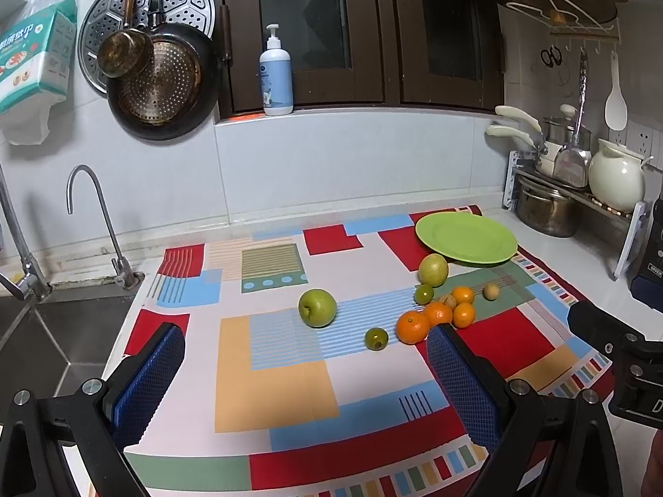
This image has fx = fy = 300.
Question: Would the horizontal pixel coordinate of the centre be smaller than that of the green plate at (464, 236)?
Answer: yes

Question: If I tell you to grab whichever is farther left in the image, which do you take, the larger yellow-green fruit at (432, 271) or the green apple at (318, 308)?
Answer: the green apple

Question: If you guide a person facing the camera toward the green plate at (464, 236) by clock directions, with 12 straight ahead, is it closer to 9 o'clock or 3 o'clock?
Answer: 9 o'clock

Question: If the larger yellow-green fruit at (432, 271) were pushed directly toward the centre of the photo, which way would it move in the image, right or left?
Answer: left

